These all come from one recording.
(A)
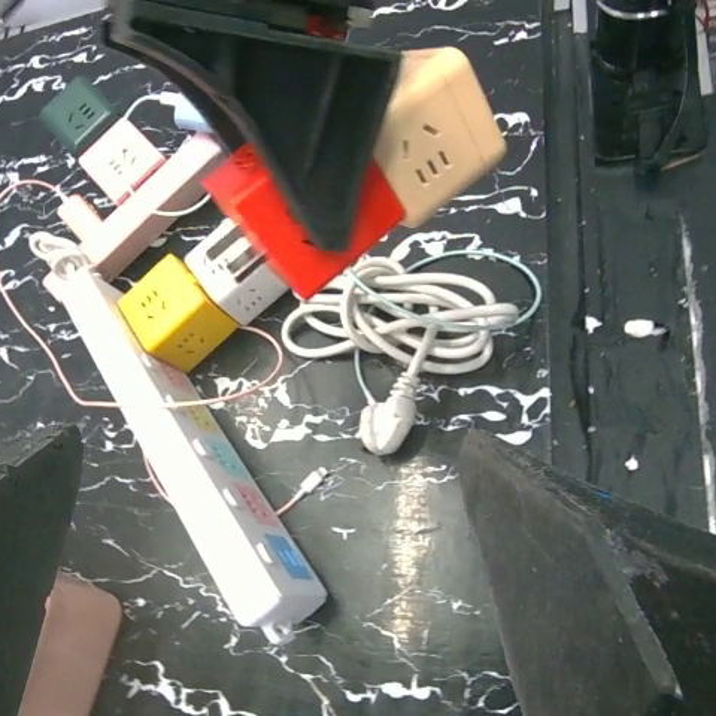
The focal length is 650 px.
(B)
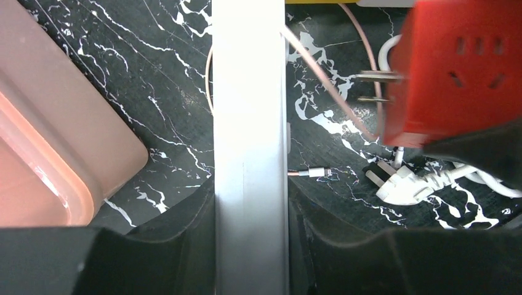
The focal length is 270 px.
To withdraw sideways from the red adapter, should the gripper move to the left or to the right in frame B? Left
